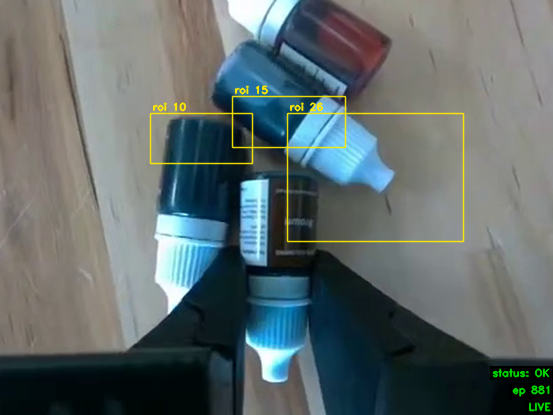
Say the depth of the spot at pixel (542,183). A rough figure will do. 11 cm
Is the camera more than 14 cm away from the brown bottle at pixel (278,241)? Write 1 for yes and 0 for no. 0
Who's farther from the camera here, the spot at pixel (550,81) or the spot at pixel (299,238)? The spot at pixel (550,81)
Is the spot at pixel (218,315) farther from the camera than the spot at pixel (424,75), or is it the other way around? The spot at pixel (424,75)
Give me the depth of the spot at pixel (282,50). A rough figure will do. 10 cm
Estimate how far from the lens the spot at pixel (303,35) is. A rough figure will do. 10 cm
